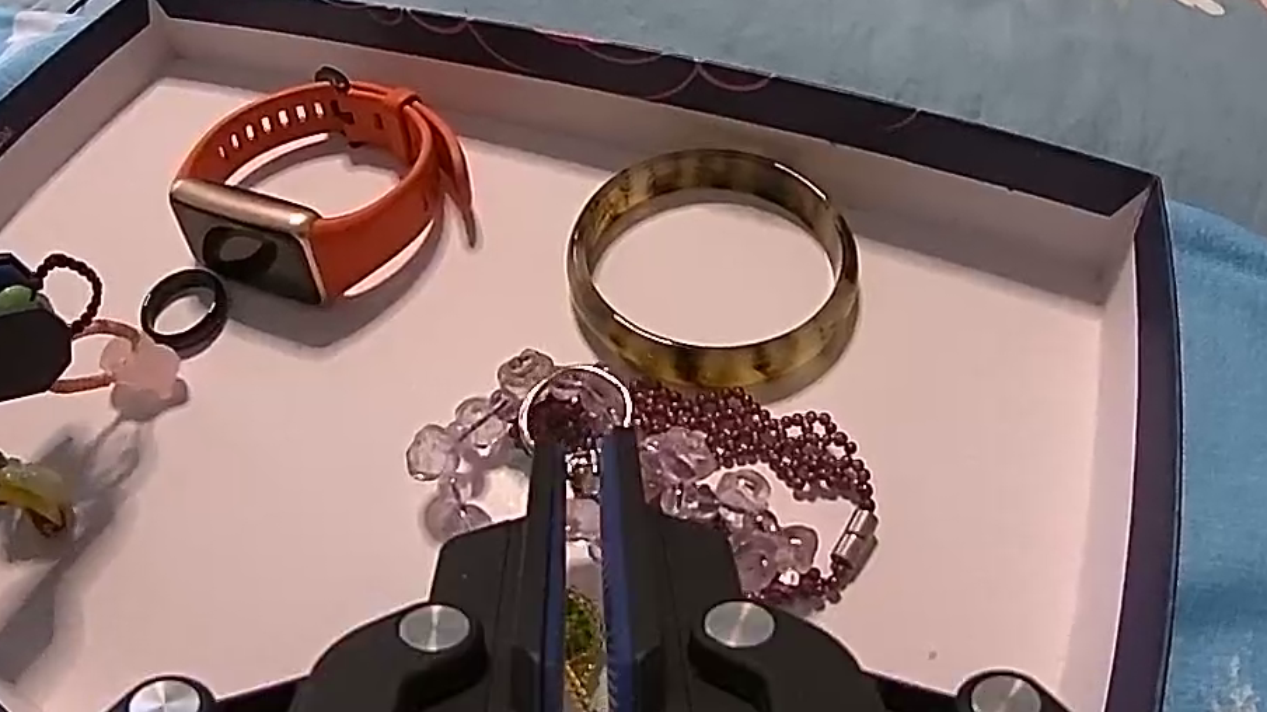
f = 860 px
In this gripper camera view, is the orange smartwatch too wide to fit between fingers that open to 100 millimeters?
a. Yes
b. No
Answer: b.
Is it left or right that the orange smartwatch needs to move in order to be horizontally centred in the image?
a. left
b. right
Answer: b.
